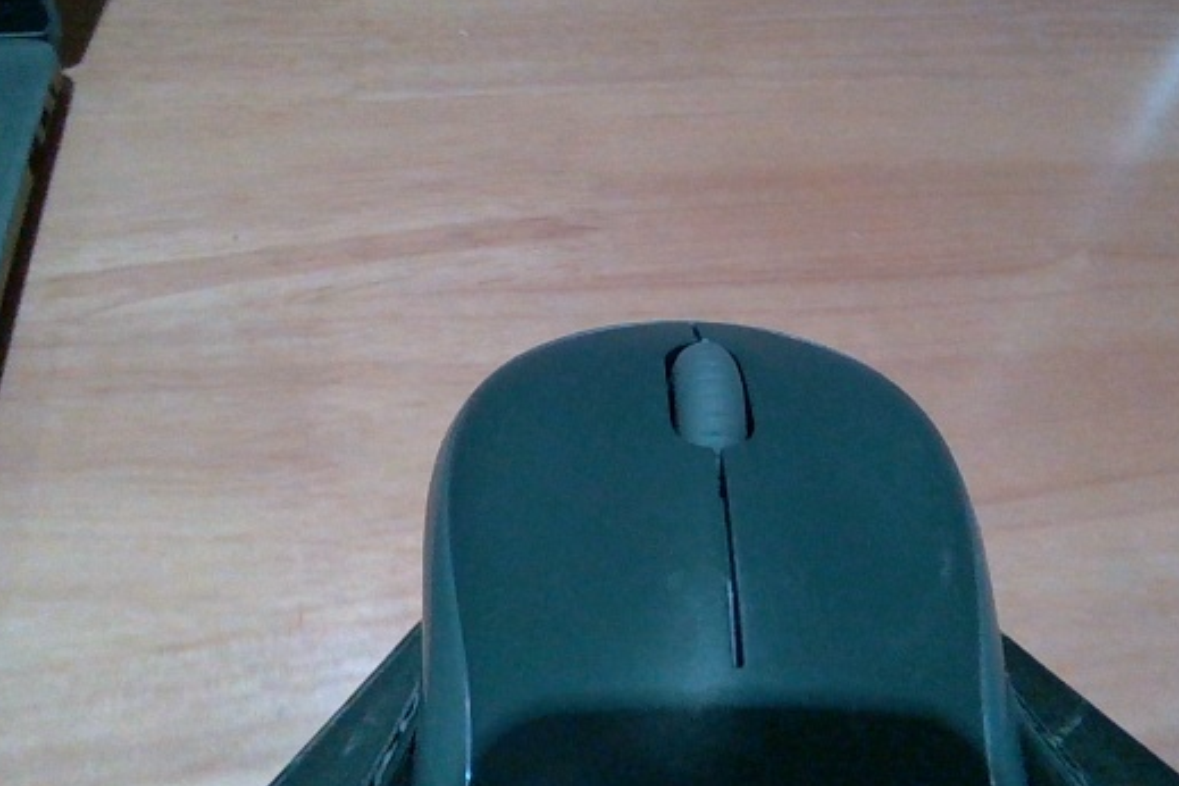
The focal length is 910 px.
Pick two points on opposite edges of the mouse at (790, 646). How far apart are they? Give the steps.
Real span ≈ 5.2 cm
Edges: (423, 646), (1000, 646)
Span in the image = 1000 - 423 = 577 px
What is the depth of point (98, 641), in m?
0.150
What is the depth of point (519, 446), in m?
0.091
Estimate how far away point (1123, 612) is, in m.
0.172
